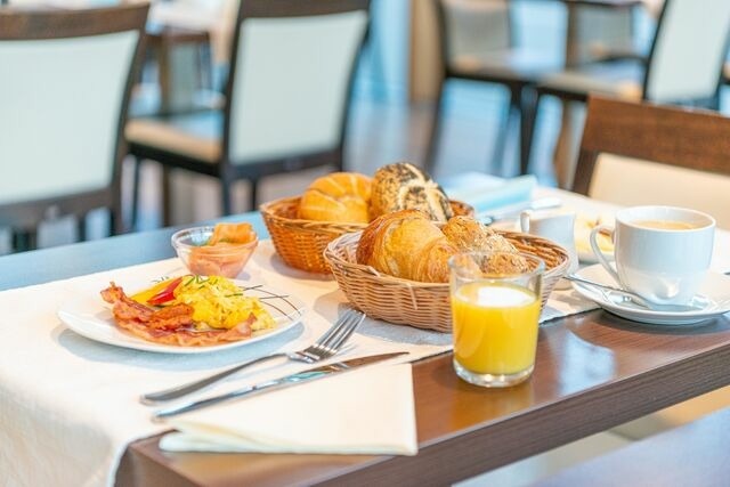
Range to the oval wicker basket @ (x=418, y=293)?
It's roughly 62.9 in from the lens.
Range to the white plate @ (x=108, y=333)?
It's roughly 62.7 in from the lens.
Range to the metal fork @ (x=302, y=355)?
It's roughly 61.9 in from the lens.
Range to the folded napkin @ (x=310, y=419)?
It's roughly 56.3 in from the lens.
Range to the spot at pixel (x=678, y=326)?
It's roughly 66.3 in from the lens.
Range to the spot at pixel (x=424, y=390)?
It's roughly 59.4 in from the lens.
